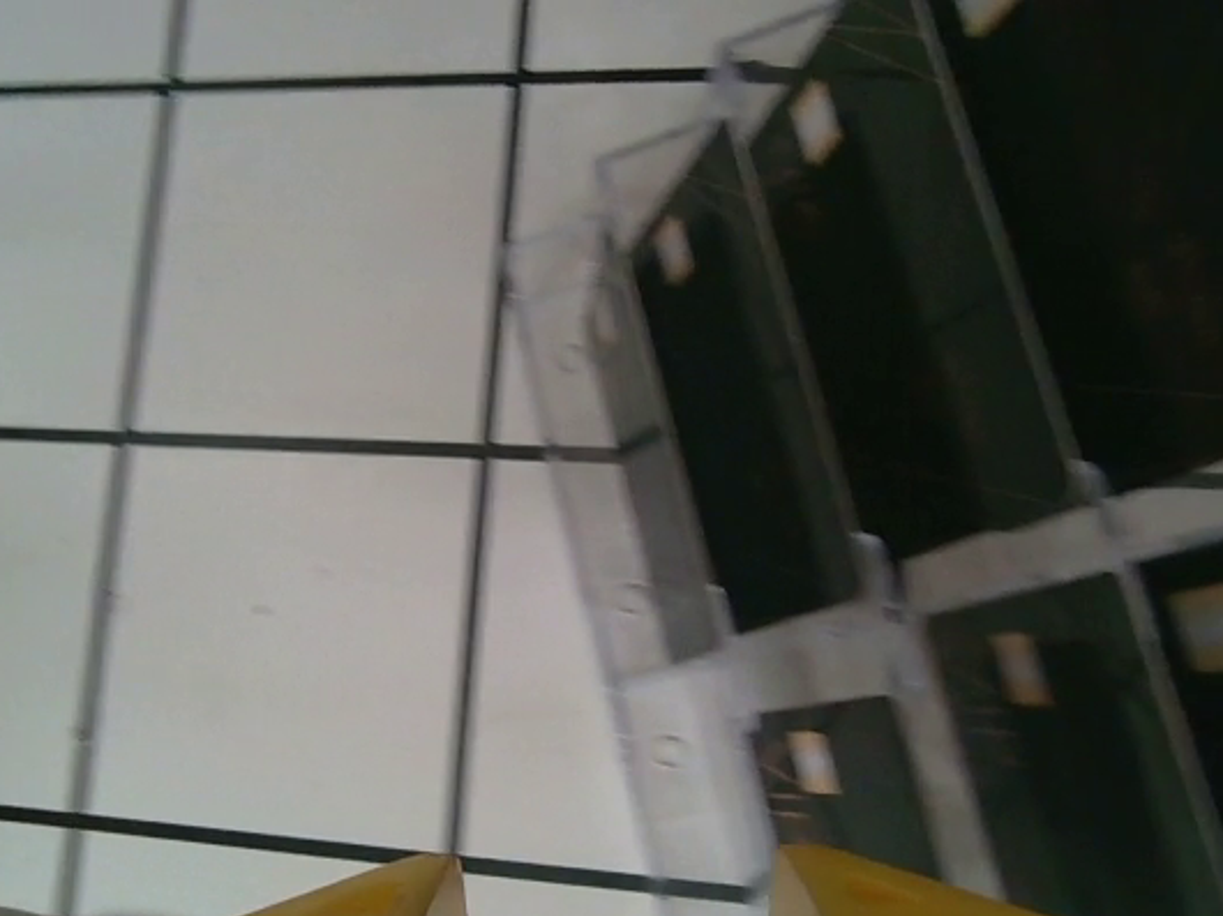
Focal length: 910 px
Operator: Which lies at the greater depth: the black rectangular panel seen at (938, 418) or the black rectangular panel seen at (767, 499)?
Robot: black rectangular panel seen at (767, 499)
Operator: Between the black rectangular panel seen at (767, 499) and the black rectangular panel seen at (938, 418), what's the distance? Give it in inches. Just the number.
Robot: 1.4
